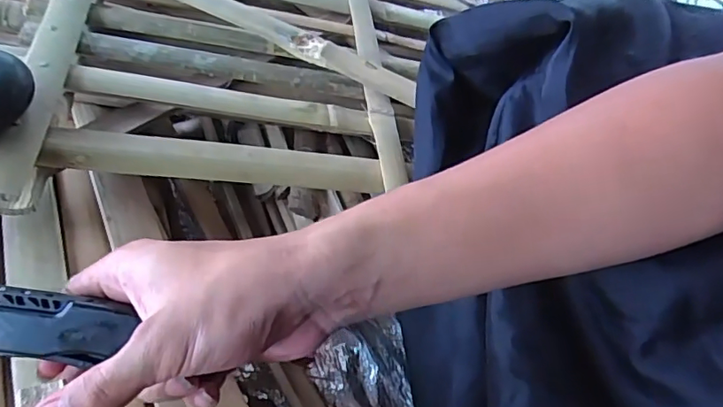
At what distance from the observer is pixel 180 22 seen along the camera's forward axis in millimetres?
441

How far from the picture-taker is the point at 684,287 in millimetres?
293

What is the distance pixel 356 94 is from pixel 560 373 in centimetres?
27.1

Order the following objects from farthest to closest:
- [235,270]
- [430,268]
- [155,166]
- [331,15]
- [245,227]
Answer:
1. [331,15]
2. [245,227]
3. [155,166]
4. [430,268]
5. [235,270]

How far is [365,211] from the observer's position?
241mm

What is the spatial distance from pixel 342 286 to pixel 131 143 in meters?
0.20

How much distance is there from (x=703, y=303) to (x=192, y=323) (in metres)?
0.27

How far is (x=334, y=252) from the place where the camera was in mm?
230

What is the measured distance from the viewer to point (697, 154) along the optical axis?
9.91 inches

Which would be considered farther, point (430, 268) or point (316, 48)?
point (316, 48)

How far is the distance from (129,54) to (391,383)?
32.6cm

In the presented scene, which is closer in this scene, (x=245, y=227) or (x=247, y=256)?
(x=247, y=256)

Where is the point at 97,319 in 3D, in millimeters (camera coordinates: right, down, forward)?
(-119, 52, 239)

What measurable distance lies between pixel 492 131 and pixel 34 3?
1.190ft

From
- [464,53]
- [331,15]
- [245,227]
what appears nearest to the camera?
[464,53]

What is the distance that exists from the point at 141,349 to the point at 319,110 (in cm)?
26.7

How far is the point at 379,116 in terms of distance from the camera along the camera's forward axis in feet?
1.42

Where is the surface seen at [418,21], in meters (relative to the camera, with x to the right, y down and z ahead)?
(0.060, -0.192, 0.564)

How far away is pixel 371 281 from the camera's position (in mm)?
237

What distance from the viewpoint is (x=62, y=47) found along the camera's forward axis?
1.255ft

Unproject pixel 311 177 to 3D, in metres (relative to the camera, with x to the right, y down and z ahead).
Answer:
(-0.036, -0.019, 0.386)

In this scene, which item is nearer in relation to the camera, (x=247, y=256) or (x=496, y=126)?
(x=247, y=256)

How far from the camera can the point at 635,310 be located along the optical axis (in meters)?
0.30
